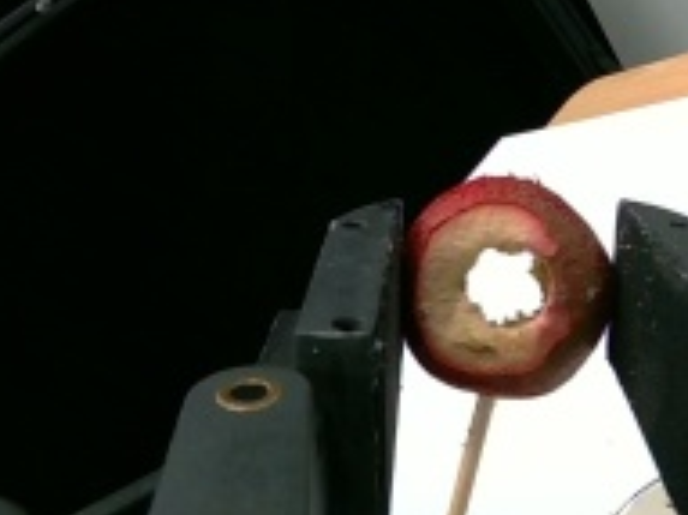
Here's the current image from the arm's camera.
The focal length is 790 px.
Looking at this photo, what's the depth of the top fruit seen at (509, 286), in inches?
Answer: 3.2 inches
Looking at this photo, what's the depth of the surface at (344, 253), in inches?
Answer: 3.5 inches
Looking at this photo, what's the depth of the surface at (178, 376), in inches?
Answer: 50.1 inches
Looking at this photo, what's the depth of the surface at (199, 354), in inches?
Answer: 50.6 inches
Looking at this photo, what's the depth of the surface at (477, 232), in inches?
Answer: 3.3 inches
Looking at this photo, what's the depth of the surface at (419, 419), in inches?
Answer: 15.5 inches
